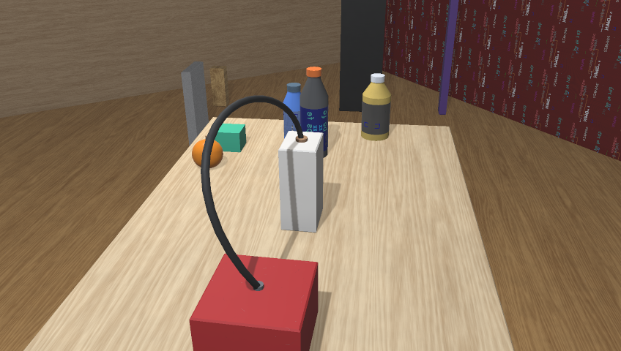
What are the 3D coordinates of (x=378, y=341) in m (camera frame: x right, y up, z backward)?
(0.083, -0.203, -0.659)

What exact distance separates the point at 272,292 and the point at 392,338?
0.166 meters

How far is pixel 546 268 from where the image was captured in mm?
2177

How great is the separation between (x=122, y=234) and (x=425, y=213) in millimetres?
508

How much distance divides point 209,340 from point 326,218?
14.74 inches

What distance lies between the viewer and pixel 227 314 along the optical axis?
0.585m

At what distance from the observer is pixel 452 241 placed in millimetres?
854

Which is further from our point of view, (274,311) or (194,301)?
(194,301)

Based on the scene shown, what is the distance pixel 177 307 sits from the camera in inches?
28.22

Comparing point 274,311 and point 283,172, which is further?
point 283,172

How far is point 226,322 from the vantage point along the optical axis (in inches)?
22.59

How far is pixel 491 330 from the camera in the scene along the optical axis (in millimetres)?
674

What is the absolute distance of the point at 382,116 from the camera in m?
1.196

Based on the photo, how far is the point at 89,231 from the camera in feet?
8.006

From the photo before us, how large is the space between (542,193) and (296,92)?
2004 millimetres

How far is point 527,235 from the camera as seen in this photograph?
2395mm

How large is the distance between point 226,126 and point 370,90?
0.326 m

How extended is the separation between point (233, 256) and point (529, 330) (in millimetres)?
1605

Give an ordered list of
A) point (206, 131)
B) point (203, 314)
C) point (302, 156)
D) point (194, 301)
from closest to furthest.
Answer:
point (203, 314)
point (194, 301)
point (302, 156)
point (206, 131)

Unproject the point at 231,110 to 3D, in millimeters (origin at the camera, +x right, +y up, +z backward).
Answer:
(-86, 71, -590)

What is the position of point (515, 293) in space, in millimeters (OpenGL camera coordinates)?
(771, -446, -2035)

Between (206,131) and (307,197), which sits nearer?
(307,197)

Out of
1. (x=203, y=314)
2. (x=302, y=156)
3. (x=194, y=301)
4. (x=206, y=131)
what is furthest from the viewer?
(x=206, y=131)
